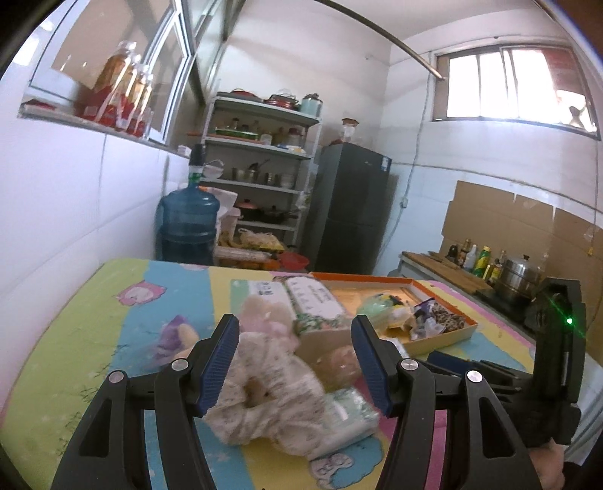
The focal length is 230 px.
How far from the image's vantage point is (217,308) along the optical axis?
1.083 feet

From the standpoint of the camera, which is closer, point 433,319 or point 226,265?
point 433,319

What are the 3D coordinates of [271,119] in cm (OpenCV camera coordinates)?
(-26.4, -141.6, 207.4)

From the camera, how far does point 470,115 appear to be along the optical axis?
51.74 inches

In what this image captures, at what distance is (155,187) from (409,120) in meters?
2.473

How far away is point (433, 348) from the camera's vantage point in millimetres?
309

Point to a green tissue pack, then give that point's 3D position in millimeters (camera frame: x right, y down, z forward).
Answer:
(346, 414), at (44, 140, 171)

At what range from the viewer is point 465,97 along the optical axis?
1319mm

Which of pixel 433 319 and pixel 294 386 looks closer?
pixel 294 386

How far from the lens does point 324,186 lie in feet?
7.110

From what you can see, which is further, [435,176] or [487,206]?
[435,176]

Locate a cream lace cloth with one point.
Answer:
(264, 392)

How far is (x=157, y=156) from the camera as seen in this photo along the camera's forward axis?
2.250 feet

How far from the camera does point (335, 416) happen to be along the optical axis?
6.62 inches

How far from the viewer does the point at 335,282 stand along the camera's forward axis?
479mm

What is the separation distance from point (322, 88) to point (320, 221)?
154.3 centimetres

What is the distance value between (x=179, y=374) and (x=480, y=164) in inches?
81.08

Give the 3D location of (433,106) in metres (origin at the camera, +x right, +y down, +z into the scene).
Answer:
(1.372, -1.526, 1.680)

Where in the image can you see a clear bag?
[339,362]

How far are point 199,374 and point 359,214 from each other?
2.239m

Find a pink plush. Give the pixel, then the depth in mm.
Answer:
[264,313], 206 mm
